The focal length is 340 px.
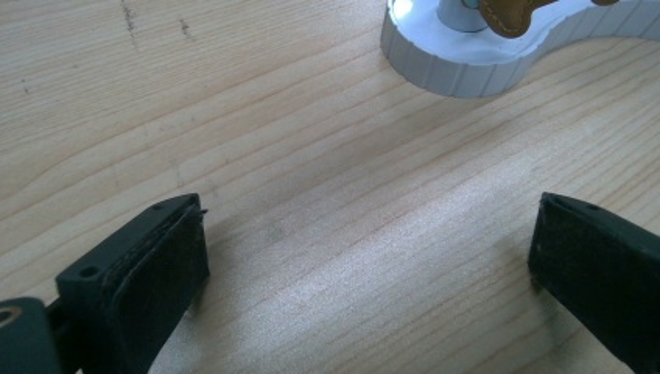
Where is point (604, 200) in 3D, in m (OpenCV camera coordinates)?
(0.085, 0.004, 0.104)

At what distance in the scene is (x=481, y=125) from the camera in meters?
0.118

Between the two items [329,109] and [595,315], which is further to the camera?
[329,109]

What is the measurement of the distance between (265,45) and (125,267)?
106 mm

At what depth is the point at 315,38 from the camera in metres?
0.139

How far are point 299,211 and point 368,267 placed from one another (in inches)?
1.05

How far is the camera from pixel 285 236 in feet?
0.329

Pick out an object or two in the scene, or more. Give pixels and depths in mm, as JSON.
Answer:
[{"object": "brown fob", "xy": [511, 16], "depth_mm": 104}]

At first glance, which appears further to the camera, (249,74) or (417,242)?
(249,74)

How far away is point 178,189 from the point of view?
10.8 cm

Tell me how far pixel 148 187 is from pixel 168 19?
8.2cm

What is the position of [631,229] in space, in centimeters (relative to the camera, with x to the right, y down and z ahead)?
(5.8, 0.8, 6.4)

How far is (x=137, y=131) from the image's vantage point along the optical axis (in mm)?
118

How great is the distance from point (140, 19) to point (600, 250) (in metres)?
0.178

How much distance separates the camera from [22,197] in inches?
4.22

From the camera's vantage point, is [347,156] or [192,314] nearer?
[192,314]

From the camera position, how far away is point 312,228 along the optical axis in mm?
101

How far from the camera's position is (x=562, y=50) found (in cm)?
13.4
